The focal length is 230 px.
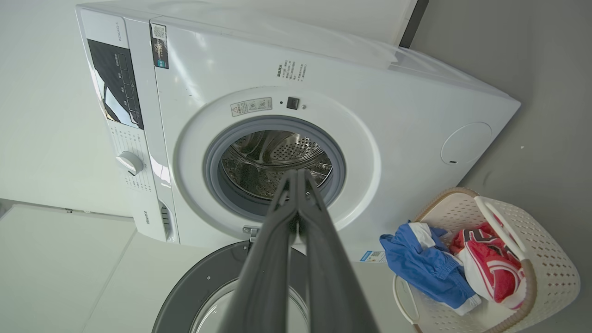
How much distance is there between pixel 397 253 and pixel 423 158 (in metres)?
0.24

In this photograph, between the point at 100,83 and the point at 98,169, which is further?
the point at 98,169

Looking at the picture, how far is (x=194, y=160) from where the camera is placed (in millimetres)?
512

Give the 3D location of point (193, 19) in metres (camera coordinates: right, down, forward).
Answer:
(-0.162, -0.236, 0.364)

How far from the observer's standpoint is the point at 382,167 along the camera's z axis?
1.705 ft

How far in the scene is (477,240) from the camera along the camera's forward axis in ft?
1.39

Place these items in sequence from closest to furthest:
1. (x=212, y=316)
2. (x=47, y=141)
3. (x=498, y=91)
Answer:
(x=498, y=91), (x=212, y=316), (x=47, y=141)

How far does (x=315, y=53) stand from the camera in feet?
1.21

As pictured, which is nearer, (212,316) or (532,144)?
(532,144)

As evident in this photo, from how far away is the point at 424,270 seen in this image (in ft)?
1.71

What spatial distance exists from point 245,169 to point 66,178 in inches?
39.54

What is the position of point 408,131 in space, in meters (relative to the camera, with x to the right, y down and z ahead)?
(0.236, -0.069, 0.465)

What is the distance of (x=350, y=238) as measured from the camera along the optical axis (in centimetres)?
68.5

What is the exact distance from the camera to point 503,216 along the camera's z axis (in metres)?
0.35

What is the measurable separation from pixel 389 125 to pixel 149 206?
60.7 cm

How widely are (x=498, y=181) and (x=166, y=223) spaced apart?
2.720 ft

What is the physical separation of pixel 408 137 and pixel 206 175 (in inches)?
18.04

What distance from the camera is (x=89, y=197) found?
4.008 feet

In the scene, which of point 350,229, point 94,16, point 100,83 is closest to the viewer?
point 94,16

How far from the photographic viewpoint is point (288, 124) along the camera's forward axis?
1.538ft

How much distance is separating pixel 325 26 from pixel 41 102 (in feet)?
3.94

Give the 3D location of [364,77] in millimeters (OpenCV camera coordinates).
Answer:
(123, -151, 395)

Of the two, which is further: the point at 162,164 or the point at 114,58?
the point at 162,164
